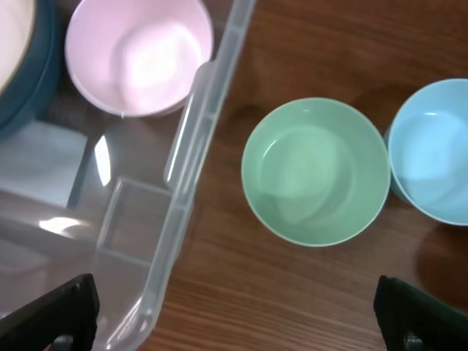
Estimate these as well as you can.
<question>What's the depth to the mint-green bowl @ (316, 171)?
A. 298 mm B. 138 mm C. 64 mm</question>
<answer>A</answer>
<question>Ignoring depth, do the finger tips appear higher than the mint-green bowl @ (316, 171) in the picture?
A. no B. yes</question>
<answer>A</answer>
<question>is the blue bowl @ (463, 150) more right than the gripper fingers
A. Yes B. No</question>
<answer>A</answer>
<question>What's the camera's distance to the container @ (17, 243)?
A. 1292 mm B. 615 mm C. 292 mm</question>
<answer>C</answer>
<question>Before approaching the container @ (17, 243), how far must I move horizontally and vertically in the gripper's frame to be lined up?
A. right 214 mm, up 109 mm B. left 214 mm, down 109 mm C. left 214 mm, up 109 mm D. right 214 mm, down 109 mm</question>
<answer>B</answer>
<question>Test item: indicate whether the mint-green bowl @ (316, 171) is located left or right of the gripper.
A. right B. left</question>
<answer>A</answer>
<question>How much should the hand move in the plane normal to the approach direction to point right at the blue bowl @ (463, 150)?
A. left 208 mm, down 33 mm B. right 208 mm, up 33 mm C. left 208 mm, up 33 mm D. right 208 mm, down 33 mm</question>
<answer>D</answer>
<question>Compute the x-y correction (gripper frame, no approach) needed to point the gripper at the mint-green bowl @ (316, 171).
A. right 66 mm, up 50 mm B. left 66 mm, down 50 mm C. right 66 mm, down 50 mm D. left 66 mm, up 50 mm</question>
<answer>C</answer>
